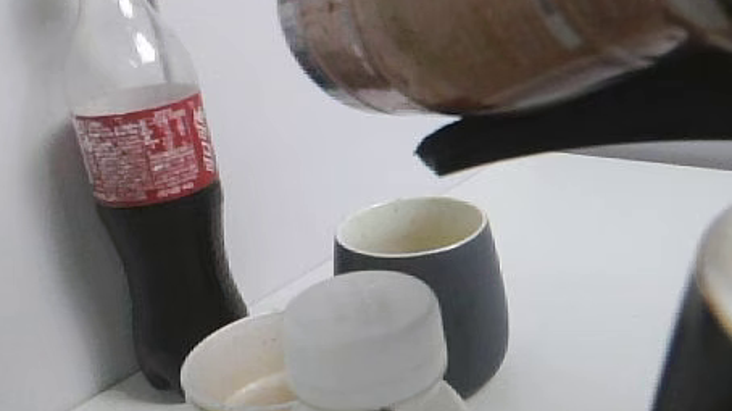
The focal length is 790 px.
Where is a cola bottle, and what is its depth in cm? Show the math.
Position in the image: (150, 157)
Edges: (85, 166), (210, 135)
Size in the image = sqrt((210 - 85)^2 + (166 - 135)^2) = 129 px
Real size ≈ 6.0 cm
Depth = focal length * real size / size in the image = 790 * 6.0 / 129 = 36.7 cm
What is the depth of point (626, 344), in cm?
42.3
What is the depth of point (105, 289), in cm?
42.2
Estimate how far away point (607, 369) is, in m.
0.40
